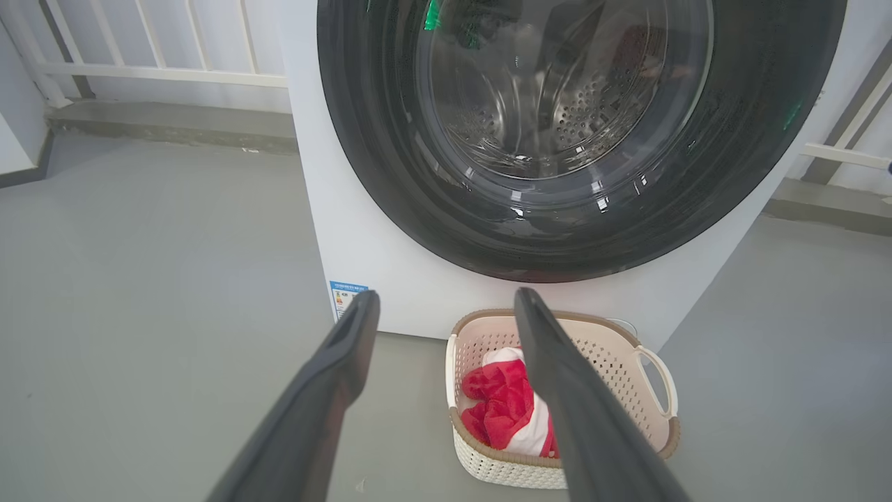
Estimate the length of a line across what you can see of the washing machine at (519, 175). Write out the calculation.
Physical size: about 58.9 cm
Edge pixels: (304, 175), (782, 175)
Size in pixels = 782 - 304 = 478 px
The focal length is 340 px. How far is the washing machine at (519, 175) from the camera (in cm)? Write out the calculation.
Depth = focal length * physical size / size in pixels = 340 * 58.9 / 478 = 41.9 cm
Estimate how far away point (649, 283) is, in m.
0.49
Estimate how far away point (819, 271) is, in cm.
90.5
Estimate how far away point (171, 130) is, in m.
1.17
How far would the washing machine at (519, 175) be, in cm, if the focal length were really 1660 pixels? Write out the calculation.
Depth = focal length * physical size / size in pixels = 1660 * 58.9 / 478 = 204.5 cm
